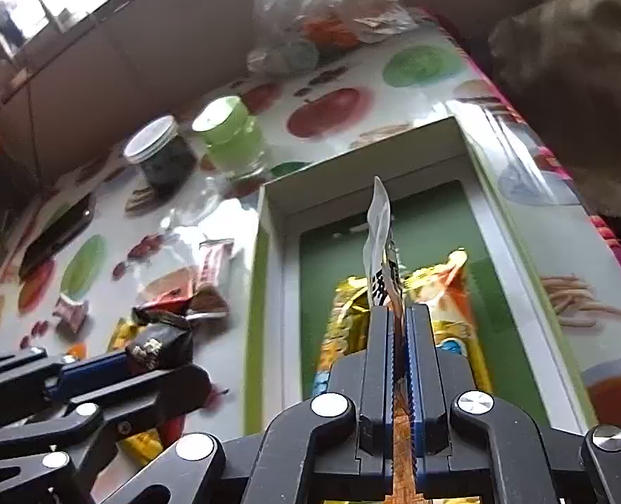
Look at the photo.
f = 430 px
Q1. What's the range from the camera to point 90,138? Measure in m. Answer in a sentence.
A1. Along the camera's viewing axis, point 90,138 is 0.714 m out.

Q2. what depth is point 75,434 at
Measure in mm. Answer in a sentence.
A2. Point 75,434 lies at roughly 109 mm from the camera.

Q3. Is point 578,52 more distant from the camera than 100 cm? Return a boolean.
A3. false

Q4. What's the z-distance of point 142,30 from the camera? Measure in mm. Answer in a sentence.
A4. Looking through the camera, point 142,30 is about 604 mm away.

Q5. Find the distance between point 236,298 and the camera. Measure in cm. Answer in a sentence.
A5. Seen from the camera, point 236,298 lies at a depth of 30.6 cm.

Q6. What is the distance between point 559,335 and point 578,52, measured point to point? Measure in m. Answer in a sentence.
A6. The estimated distance from point 578,52 to point 559,335 is 0.471 m.

